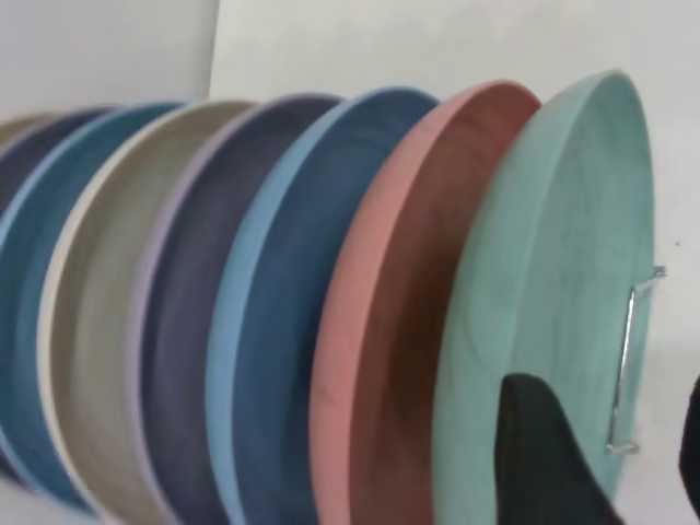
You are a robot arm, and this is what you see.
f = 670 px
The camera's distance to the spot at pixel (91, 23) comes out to 48.9cm.
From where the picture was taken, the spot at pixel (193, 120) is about 24.8cm away.
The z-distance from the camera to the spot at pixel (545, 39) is 36.2cm.
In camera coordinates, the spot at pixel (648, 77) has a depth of 33.6cm.
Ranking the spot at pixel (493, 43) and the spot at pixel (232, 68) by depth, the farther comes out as the spot at pixel (232, 68).
